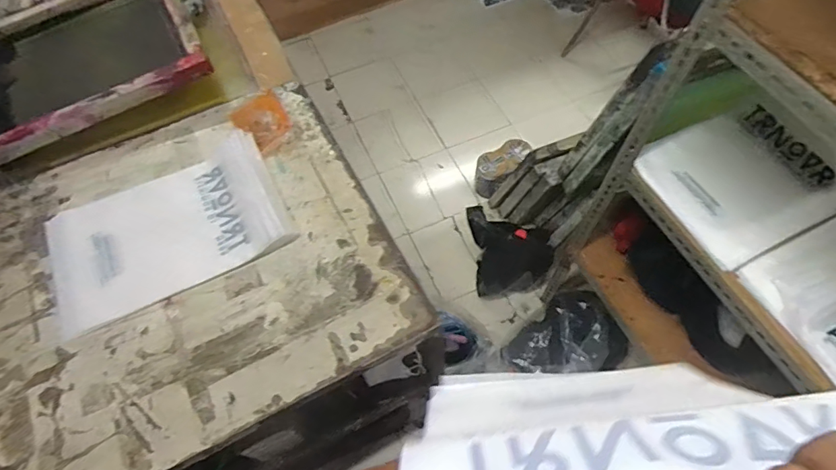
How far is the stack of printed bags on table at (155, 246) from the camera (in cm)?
84.4
